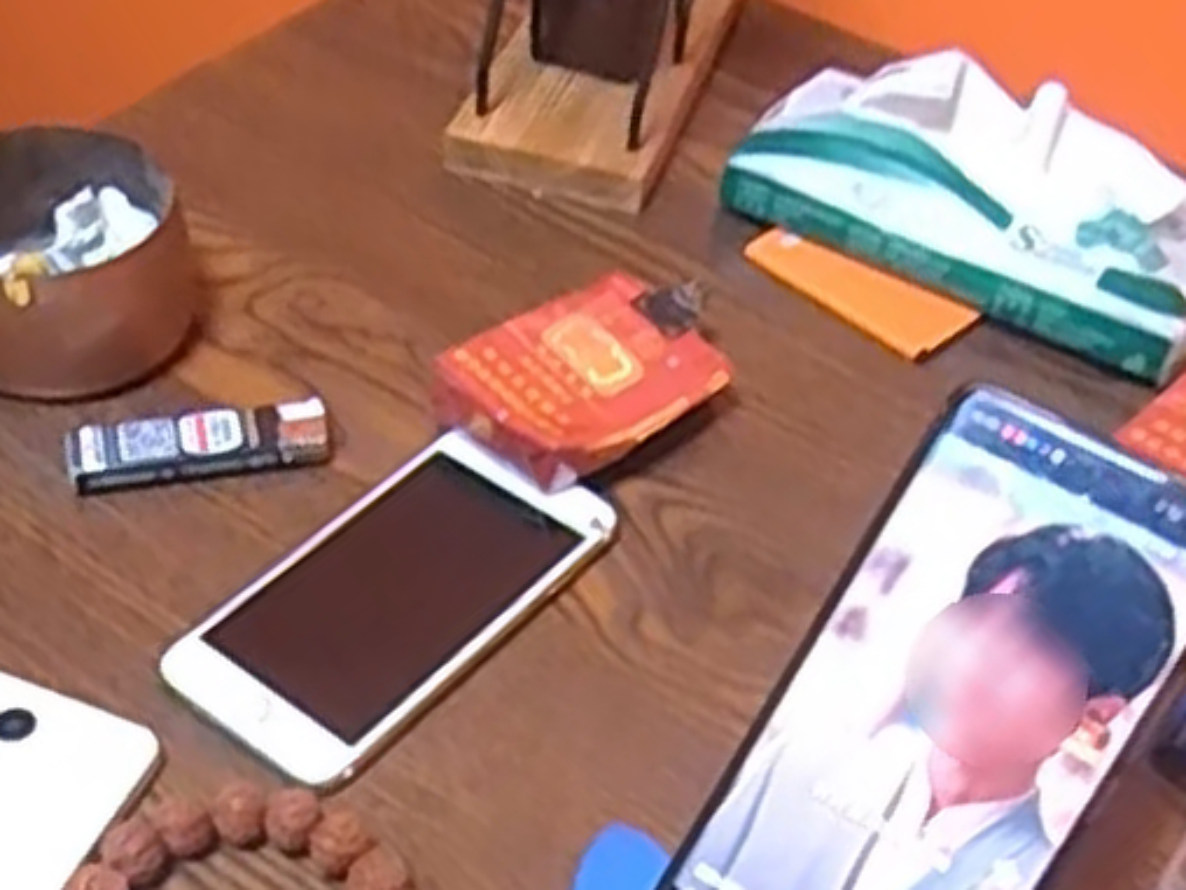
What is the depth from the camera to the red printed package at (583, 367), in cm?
51.3
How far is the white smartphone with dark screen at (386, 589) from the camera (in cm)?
46.2
